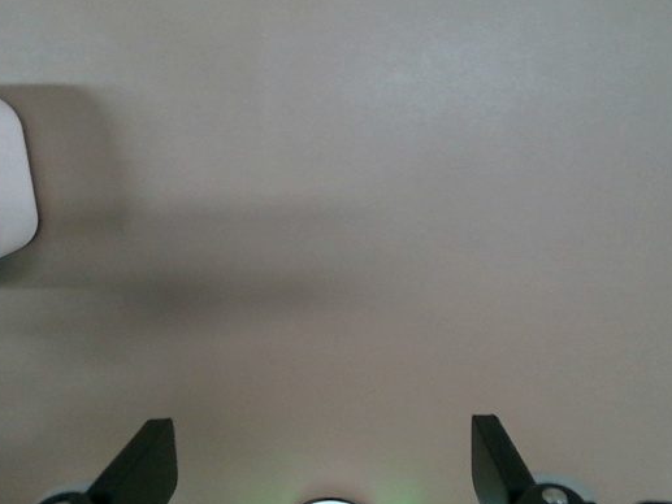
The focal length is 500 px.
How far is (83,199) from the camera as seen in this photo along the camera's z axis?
65.9cm

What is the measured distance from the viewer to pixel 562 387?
68.6 cm

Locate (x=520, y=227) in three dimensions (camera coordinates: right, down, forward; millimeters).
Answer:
(238, -31, 637)

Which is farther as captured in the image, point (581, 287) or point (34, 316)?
point (34, 316)

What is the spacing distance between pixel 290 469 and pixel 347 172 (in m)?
0.438

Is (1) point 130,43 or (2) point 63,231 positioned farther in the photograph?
(2) point 63,231

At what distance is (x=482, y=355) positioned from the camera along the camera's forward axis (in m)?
0.681

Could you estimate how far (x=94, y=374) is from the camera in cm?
71.8

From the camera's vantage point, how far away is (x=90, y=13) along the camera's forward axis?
1.980ft

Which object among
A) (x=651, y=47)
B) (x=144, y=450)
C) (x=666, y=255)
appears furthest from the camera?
(x=666, y=255)

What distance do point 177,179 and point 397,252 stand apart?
296 mm

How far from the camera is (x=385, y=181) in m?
0.632

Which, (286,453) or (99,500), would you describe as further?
(286,453)

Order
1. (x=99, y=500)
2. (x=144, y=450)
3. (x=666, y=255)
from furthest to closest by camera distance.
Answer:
(x=666, y=255)
(x=144, y=450)
(x=99, y=500)

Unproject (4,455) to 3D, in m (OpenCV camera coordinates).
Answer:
(-0.484, 0.297, 0.756)

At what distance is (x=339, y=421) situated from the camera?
716mm

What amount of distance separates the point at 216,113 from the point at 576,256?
49.5cm

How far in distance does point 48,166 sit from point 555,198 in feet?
2.123

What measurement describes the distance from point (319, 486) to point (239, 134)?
512mm

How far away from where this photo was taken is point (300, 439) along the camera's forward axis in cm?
72.6

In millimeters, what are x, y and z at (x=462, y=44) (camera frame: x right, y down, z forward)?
(151, -248, 589)

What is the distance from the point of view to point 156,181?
2.128 feet

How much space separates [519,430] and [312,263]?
379 mm
